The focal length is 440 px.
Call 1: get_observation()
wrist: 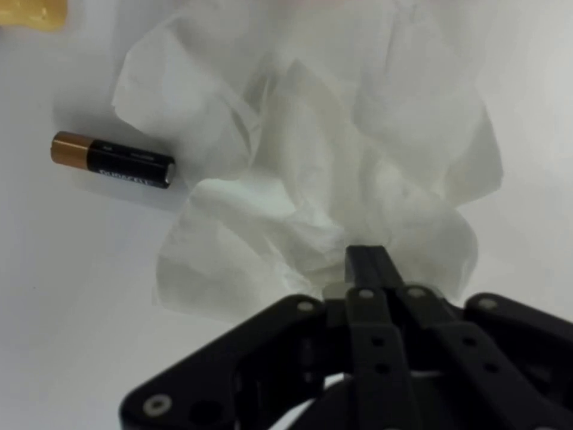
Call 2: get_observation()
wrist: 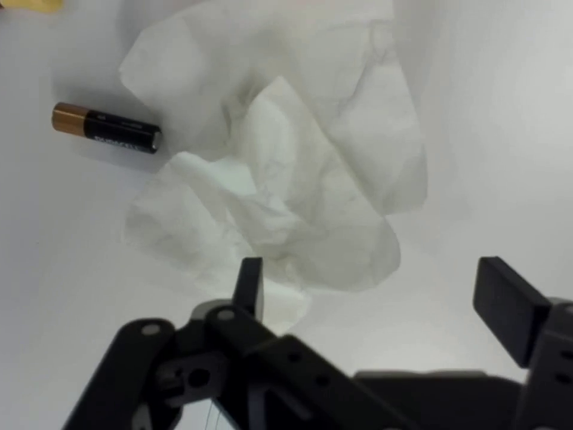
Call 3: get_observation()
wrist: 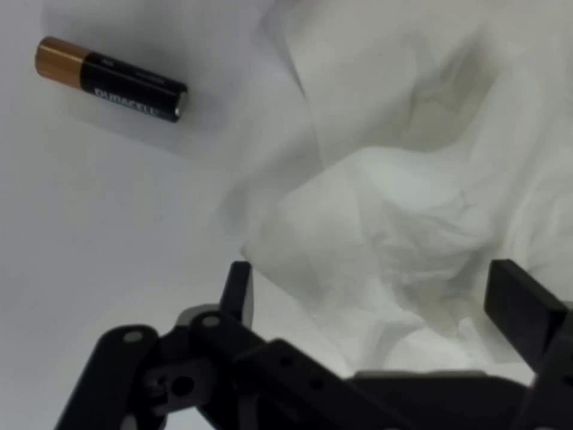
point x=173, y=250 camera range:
174 mm.
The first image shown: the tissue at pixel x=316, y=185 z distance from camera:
160 mm.
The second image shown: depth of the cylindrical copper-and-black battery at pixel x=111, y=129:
200 mm.
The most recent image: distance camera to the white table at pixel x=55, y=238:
176 mm.
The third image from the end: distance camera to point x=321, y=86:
155 mm.
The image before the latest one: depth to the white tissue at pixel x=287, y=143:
182 mm.
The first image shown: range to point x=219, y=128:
169 mm.
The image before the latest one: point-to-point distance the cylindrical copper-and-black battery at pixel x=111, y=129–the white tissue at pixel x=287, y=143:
83 mm.
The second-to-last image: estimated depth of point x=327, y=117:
197 mm.
